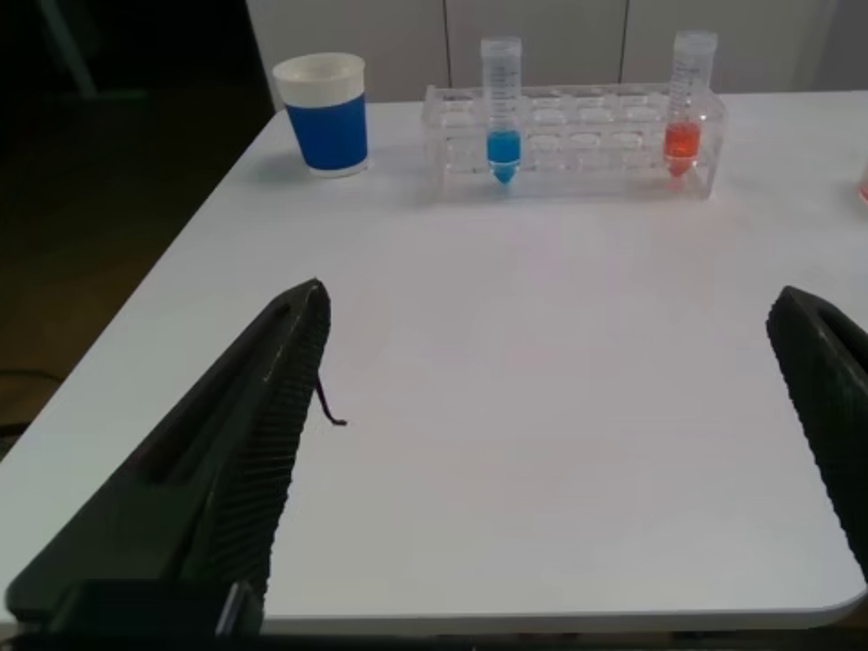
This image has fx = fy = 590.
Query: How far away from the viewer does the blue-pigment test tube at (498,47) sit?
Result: Approximately 440 mm.
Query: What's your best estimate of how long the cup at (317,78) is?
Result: Approximately 107 mm.
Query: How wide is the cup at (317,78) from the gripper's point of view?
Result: Approximately 63 mm.
